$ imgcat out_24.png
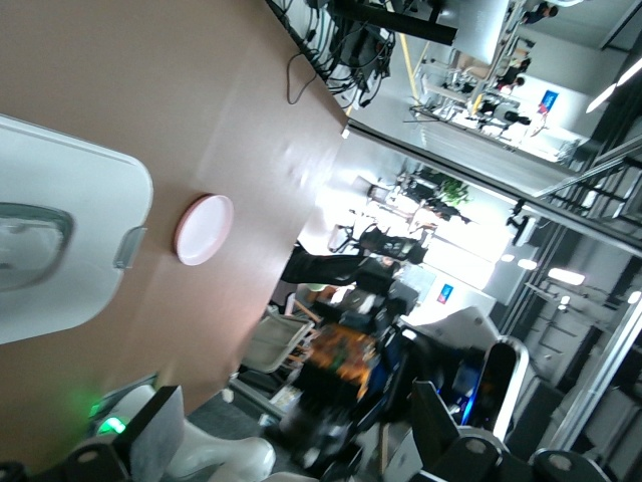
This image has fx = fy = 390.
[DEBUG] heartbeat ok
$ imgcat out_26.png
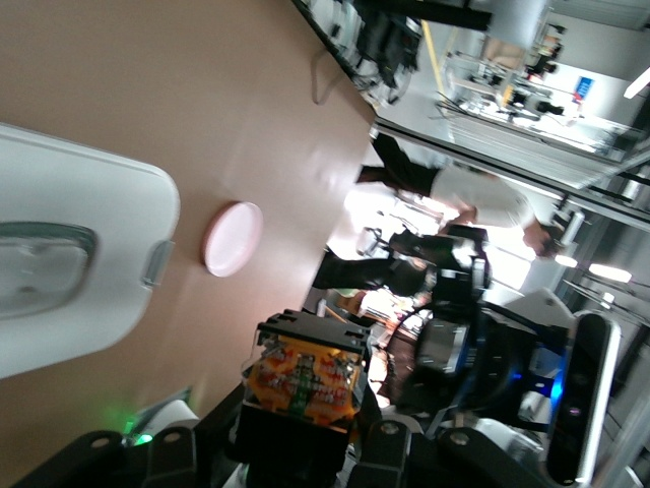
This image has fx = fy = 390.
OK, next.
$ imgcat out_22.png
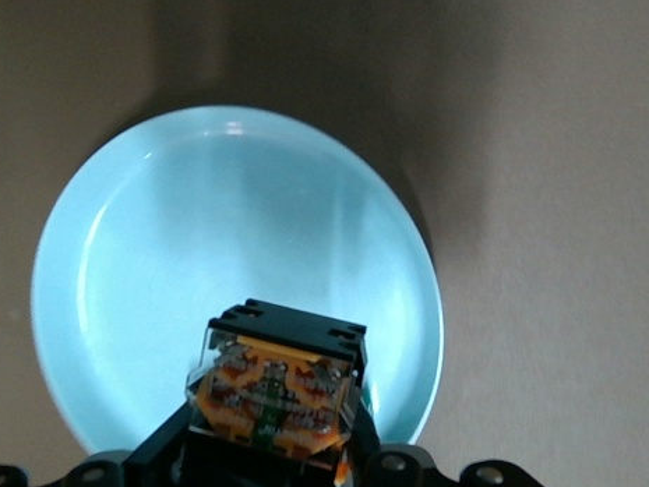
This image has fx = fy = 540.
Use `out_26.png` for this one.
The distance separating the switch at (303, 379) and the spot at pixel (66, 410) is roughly 78.0 centimetres.
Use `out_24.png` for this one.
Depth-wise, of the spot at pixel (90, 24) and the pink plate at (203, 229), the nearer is the spot at pixel (90, 24).
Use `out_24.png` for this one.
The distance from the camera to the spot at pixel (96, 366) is 82.8 centimetres.
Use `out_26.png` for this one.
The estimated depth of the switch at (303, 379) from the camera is 11.1 centimetres.
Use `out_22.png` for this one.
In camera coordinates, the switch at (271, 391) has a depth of 11.6 centimetres.
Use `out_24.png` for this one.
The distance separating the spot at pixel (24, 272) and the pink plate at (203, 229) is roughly 54.0 centimetres.
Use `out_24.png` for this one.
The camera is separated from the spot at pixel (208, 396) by 149.6 centimetres.
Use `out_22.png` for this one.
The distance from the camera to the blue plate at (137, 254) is 24.9 centimetres.
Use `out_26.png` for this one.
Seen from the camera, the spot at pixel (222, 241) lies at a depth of 88.8 centimetres.
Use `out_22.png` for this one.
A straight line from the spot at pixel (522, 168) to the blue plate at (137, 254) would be 17.2 centimetres long.
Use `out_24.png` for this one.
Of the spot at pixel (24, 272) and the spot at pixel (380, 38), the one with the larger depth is the spot at pixel (380, 38).
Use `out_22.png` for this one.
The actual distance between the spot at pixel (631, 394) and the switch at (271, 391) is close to 17.3 centimetres.
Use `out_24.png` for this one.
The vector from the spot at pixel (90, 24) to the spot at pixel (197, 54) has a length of 20.3 centimetres.
